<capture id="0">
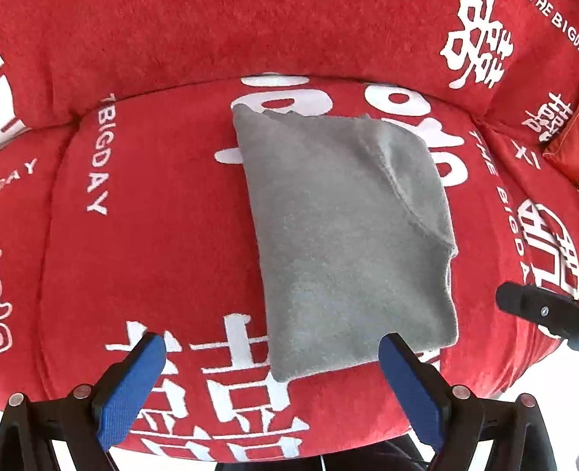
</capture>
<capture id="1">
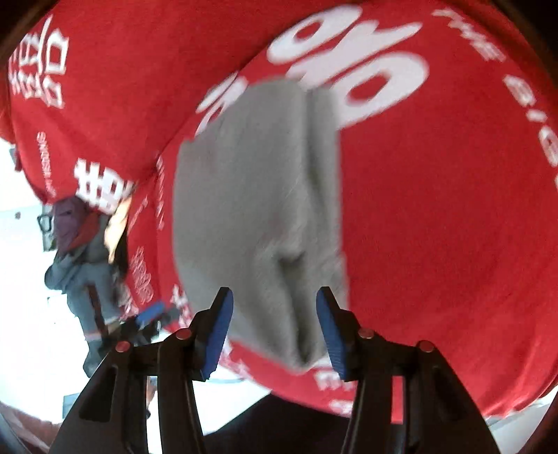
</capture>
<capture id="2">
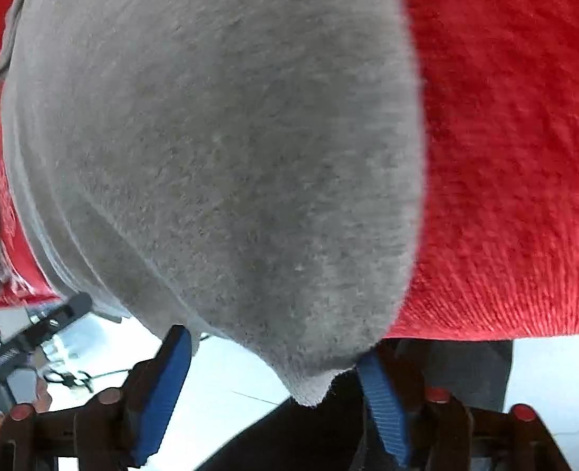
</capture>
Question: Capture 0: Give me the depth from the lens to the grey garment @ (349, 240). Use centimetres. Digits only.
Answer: 24.0

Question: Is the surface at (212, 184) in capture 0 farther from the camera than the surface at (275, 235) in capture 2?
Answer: yes

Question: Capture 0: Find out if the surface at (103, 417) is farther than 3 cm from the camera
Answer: yes

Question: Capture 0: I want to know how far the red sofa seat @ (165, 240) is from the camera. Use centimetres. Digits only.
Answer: 26.4

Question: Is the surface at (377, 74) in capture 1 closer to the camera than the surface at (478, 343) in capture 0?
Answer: yes

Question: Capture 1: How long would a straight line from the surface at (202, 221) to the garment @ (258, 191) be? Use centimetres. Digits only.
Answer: 9.0

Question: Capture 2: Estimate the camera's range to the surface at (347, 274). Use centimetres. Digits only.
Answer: 8.8

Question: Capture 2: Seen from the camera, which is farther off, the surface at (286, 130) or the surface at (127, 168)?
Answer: surface at (127, 168)

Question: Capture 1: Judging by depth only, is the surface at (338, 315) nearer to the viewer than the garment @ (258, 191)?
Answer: yes

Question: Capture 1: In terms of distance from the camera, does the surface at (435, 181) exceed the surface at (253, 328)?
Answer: no

